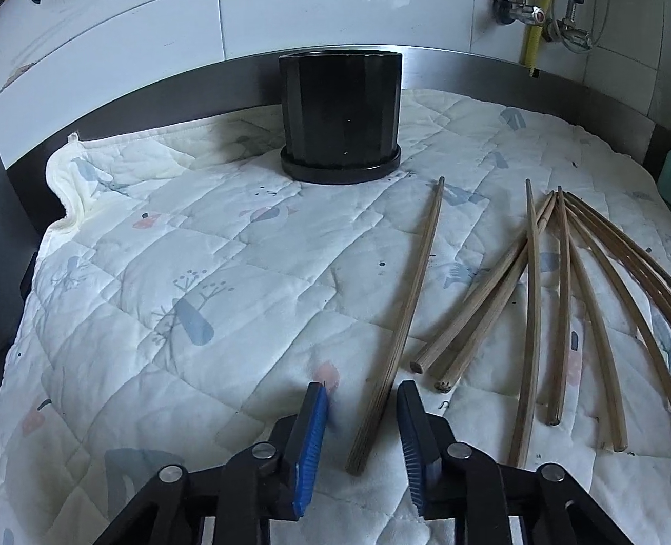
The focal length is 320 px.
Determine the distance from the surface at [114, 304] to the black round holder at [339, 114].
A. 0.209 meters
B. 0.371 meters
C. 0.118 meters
A
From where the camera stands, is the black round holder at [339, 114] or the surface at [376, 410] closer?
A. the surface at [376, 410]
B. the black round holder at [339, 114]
A
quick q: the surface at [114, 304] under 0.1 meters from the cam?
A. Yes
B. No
B
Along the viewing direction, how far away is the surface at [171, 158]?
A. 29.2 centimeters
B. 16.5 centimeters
A
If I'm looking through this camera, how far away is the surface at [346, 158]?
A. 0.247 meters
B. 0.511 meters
A
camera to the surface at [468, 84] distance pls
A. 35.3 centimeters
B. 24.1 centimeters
A
